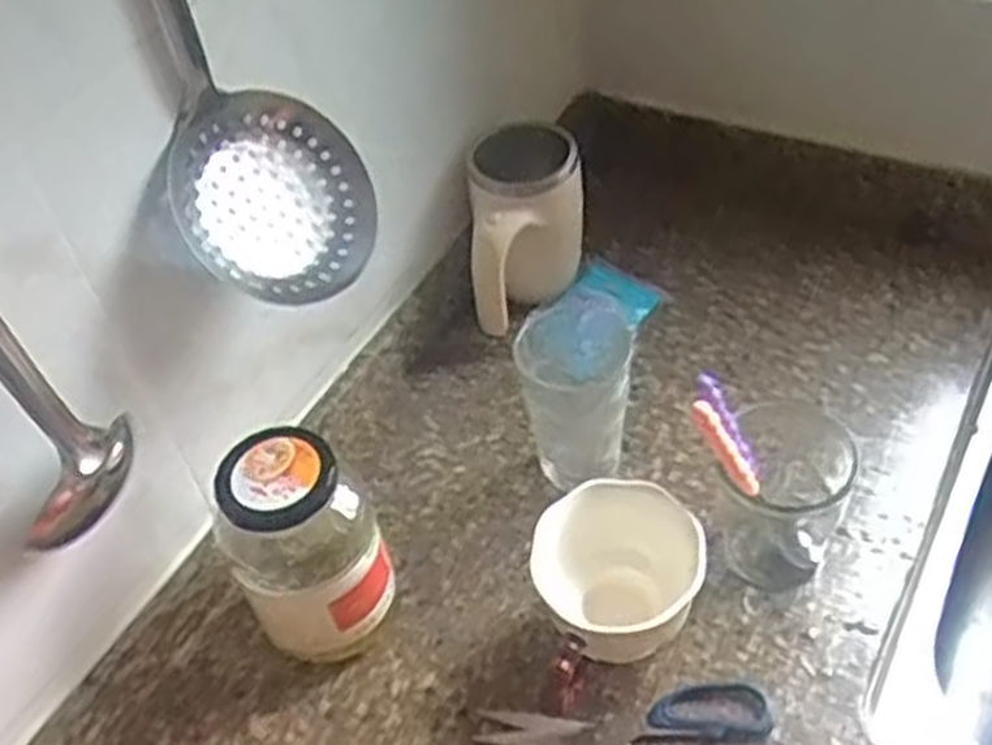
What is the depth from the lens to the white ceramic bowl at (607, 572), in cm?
66.5
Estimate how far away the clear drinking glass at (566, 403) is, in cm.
74.6
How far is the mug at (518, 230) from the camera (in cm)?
85.1
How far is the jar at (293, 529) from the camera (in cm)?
66.2
